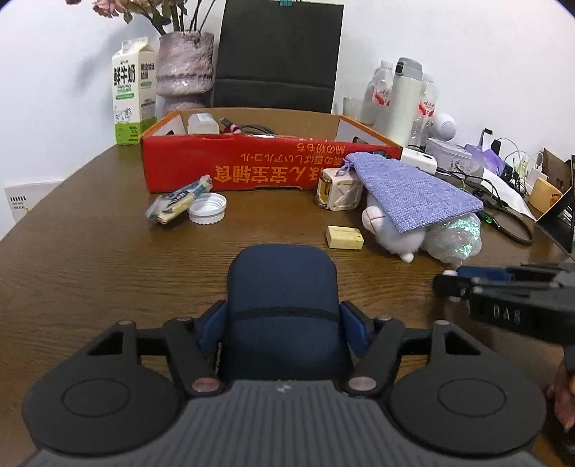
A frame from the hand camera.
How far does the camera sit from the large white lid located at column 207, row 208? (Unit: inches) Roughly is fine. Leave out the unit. 10
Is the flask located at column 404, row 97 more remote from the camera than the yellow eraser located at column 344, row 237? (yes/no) yes
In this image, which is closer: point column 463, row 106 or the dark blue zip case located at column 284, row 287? dark blue zip case located at column 284, row 287
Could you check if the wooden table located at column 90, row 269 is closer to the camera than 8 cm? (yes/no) no
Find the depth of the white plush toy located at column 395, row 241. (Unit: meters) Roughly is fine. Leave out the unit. 0.22
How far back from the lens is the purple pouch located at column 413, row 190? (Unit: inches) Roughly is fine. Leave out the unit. 9
